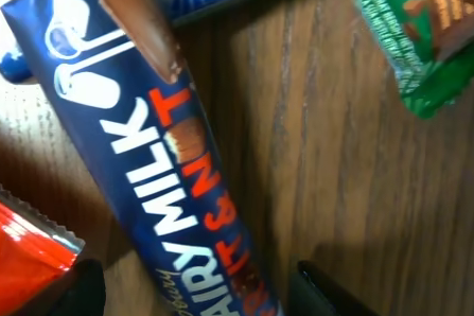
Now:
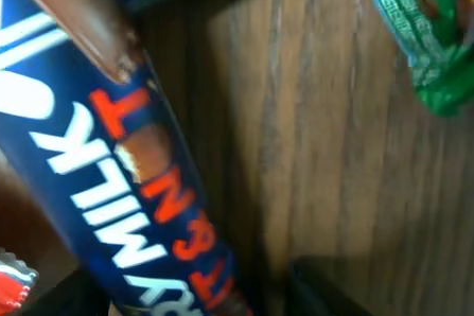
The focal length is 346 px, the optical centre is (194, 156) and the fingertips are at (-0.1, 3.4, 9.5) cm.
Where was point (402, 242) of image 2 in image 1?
[391, 229]
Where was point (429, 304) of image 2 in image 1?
[415, 286]
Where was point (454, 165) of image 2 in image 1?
[435, 163]
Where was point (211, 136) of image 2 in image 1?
[230, 134]
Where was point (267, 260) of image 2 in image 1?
[276, 241]
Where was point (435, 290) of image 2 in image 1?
[420, 273]
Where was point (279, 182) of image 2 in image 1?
[287, 175]
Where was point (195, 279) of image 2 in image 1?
[219, 248]
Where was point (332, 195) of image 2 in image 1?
[331, 186]
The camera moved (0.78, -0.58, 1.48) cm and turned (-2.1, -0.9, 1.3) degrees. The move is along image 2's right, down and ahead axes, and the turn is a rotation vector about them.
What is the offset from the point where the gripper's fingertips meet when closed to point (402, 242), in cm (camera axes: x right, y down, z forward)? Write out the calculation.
Match in image 1: (391, 229)
Lens distortion: small
With the camera's turn undone = (391, 229) rotated by (2.1, 0.9, -1.3) degrees = (398, 212)
Disparity in y = 212 − 242 = -30 px
Pixels from centre = 212 − 156 = 56 px
Depth = (focal length × move down − pixels from centre × move ahead) ÷ disparity = (346 × (-0.58) − 56 × 1.48) ÷ (-30) = (-200.68 − 82.88) ÷ (-30) = -283.56 ÷ (-30) = 9.5 cm
Right of the camera = (x − centre x) × depth ÷ focal length = (402 − 194) × 9.5 ÷ 346 = 5.7 cm
Down from the camera = (y − centre y) × depth ÷ focal length = (242 − 156) × 9.5 ÷ 346 = 2.4 cm
Offset = (right, down, depth) − fingertips = (5.7, 2.4, 9.5) − (-0.1, 3.4, 9.5) = (5.8, -1.0, 0.0) cm
Between the fingers? no
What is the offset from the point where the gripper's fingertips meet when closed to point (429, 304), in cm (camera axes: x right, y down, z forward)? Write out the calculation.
Match in image 1: (415, 286)
Lens distortion: small
With the camera's turn undone = (415, 286) rotated by (2.1, 0.9, -1.3) degrees = (423, 268)
Disparity in y = 268 − 304 = -36 px
Pixels from centre = 268 − 156 = 112 px
Depth = (focal length × move down − pixels from centre × move ahead) ÷ disparity = (346 × (-0.58) − 112 × 1.48) ÷ (-36) = (-200.68 − 165.76) ÷ (-36) = -366.44 ÷ (-36) = 10.2 cm
Right of the camera ≈ 7.1 cm
Down from the camera ≈ 4.4 cm
Offset = (right, down, depth) − fingertips = (7.1, 4.4, 10.2) − (-0.1, 3.4, 9.5) = (7.2, 1.0, 0.7) cm
Between the fingers? no
